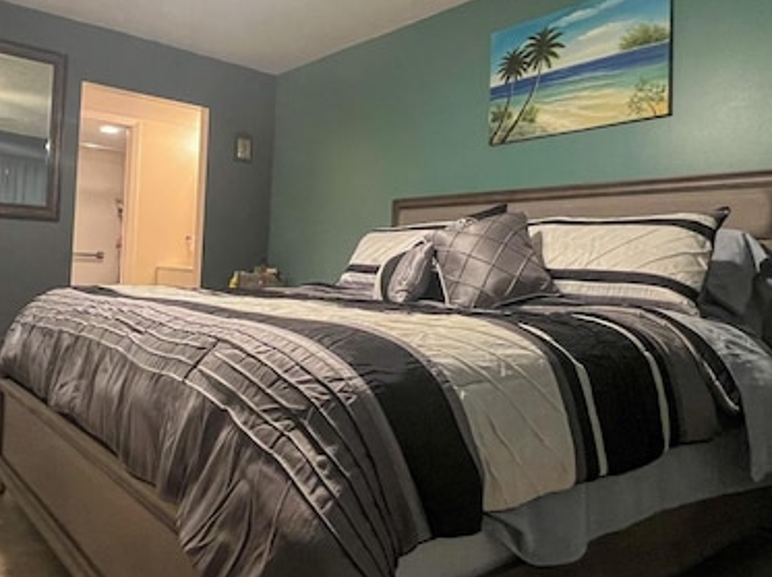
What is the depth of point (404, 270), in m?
2.326
